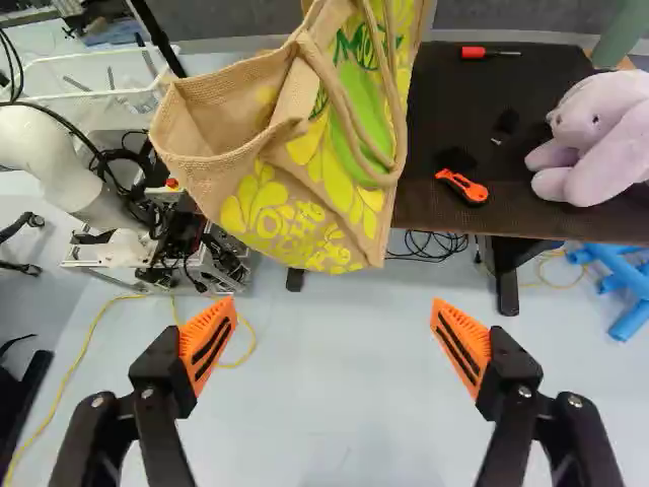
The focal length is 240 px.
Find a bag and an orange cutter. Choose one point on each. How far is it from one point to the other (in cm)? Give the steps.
Bag: pixel (295, 162), depth: about 26.3 cm
Orange cutter: pixel (462, 186), depth: about 46.1 cm
Difference across the image: about 29.3 cm
Depth difference = 46.1 - 26.3 = 19.8 cm
Distance = sqrt(difference across the image^2 + depth difference^2) = sqrt(29.3^2 + 19.8^2) = 35.4 cm
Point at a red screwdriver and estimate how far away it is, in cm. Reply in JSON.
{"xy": [489, 52], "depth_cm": 65.1}
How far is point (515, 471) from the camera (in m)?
0.076
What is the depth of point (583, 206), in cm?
42.9
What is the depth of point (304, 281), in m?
1.125
